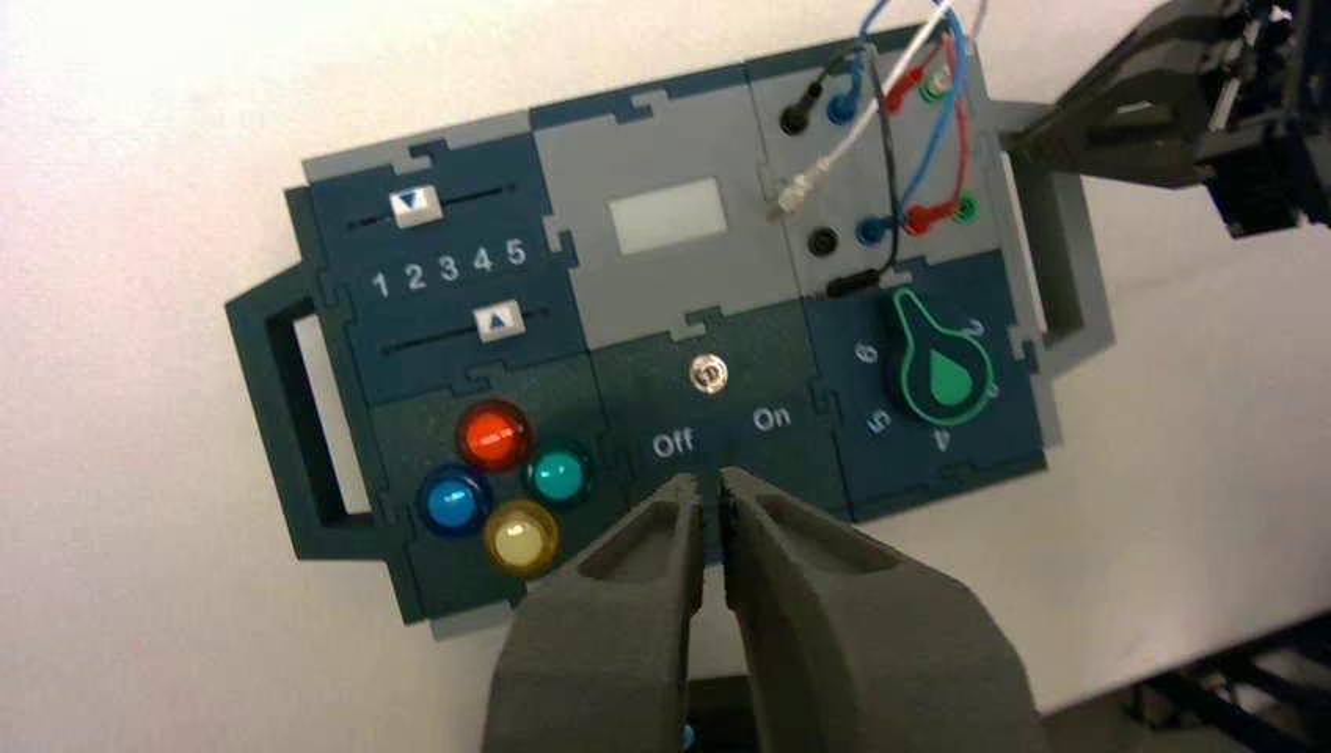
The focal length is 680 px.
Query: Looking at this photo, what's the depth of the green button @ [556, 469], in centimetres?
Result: 29.3 cm.
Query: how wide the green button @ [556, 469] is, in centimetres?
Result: 2.3 cm.
